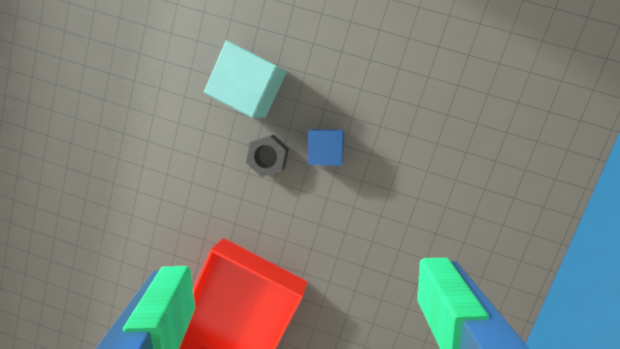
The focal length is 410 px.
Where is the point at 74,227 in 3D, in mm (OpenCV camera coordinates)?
(-283, 63, 488)

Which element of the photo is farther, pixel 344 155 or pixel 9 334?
pixel 9 334

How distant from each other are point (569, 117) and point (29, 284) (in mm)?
644

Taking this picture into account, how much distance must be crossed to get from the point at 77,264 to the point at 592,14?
0.615 metres

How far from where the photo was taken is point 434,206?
425 mm

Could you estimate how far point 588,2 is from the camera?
376 mm

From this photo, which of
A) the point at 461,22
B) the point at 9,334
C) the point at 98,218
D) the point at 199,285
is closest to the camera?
the point at 461,22

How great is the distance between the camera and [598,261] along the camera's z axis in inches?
40.15

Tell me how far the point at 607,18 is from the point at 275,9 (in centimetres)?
31.5

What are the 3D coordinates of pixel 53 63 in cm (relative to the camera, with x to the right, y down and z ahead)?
(-28.9, -12.5, 45.8)

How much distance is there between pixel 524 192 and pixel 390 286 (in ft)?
0.555

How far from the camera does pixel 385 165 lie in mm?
425

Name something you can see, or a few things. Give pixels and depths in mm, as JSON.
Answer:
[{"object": "tray", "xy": [241, 301], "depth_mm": 470}, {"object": "nut", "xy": [257, 161], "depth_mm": 429}, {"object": "cube", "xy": [325, 146], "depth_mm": 397}, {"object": "block", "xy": [244, 80], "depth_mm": 378}]

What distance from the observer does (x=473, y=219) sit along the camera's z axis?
0.422 meters

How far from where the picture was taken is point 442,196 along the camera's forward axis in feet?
1.386

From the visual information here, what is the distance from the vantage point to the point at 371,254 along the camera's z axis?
0.443 metres

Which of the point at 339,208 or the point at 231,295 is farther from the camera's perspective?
the point at 231,295

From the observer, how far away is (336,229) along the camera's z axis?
1.456 ft
